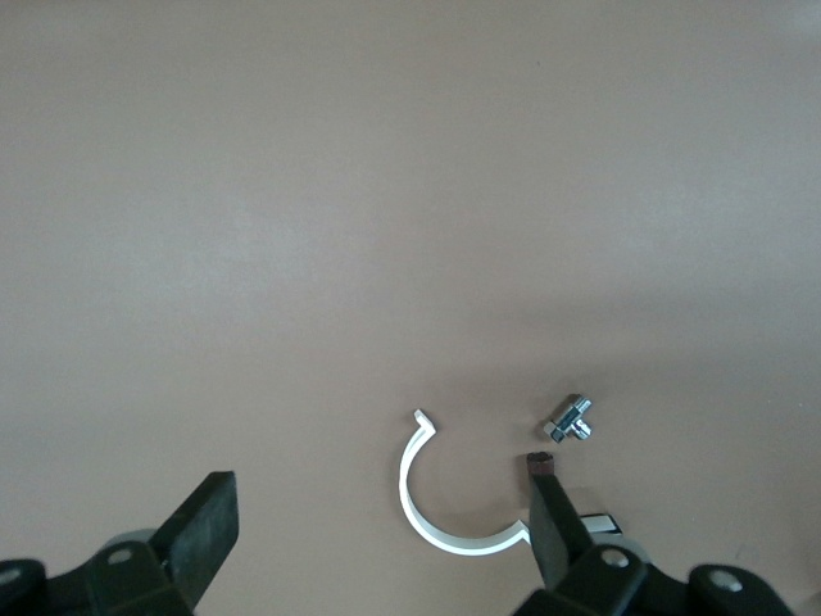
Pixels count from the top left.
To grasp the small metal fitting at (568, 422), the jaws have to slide right.
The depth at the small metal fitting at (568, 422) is 54.3 cm.
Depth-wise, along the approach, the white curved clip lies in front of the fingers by 37.5 cm.
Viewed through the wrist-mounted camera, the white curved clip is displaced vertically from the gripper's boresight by 23.4 cm down.
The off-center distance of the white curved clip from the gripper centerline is 6.5 cm right.
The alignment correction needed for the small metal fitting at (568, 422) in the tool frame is 17.8 cm right and 9.0 cm down.
